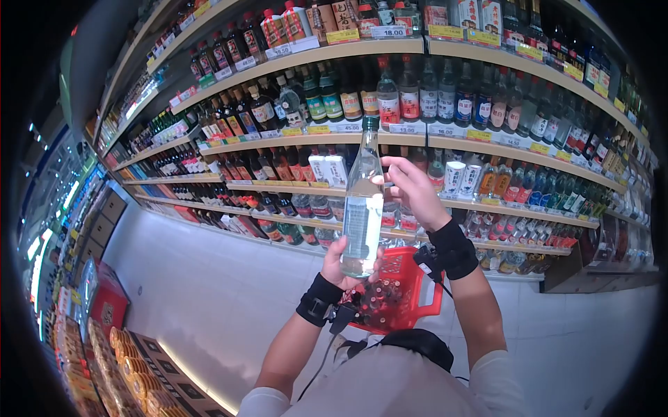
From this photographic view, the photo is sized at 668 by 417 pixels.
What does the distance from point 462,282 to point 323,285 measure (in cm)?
25.5

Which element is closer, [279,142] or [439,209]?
[439,209]

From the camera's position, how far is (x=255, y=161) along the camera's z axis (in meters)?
1.15

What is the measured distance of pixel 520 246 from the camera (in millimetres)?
969

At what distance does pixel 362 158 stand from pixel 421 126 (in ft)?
1.47

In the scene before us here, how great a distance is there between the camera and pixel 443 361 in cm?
43.9

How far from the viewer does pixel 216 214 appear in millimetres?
2079

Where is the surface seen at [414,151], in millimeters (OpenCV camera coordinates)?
(309, -288, 863)

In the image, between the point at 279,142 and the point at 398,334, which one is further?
the point at 279,142

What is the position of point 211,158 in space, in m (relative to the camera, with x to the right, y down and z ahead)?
(-0.877, -0.396, 1.201)

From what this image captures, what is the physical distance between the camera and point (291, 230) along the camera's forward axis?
5.784 feet

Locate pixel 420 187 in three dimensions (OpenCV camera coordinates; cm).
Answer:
(12.0, -4.8, 31.7)

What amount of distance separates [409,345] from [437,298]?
23.4cm

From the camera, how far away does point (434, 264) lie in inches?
14.05

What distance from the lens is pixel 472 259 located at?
0.30m

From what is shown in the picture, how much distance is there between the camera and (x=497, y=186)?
2.476 feet

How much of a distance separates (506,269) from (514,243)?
0.33 metres

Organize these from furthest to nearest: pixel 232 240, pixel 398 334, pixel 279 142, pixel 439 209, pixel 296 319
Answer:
pixel 232 240, pixel 279 142, pixel 398 334, pixel 296 319, pixel 439 209

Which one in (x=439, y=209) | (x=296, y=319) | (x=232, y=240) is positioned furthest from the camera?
(x=232, y=240)

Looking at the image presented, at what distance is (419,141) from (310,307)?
0.62 m

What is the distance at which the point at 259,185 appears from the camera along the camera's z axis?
1.26 meters

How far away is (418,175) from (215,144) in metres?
1.12

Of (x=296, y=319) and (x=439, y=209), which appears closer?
(x=439, y=209)
